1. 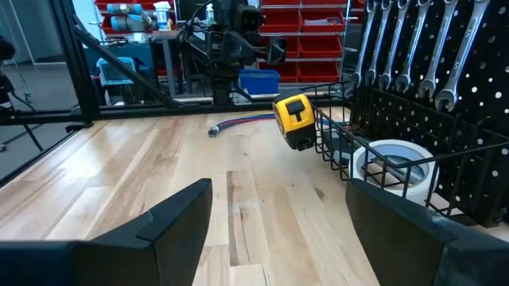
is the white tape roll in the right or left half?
right
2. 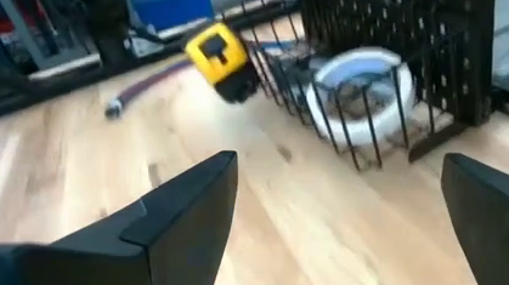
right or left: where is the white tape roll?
right
